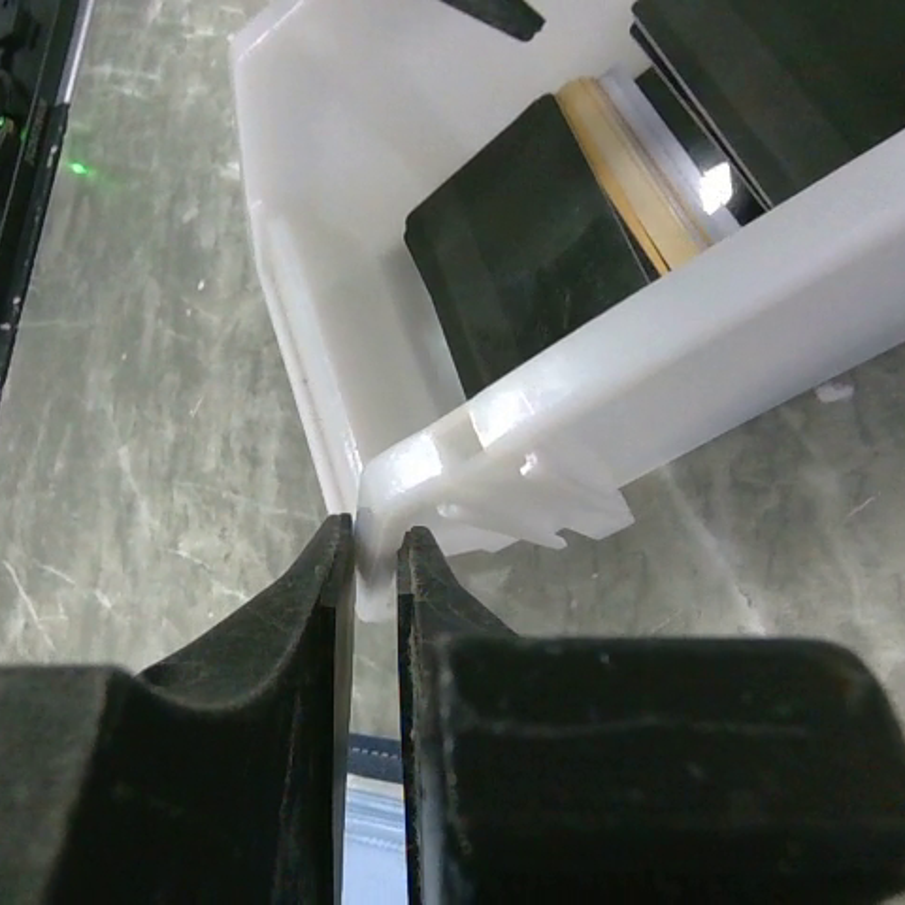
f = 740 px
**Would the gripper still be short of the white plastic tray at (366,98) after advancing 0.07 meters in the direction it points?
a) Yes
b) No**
a

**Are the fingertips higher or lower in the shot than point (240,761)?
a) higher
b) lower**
a

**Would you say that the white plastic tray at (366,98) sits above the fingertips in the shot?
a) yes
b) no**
a

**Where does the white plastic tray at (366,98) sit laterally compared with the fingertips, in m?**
0.009 meters to the left

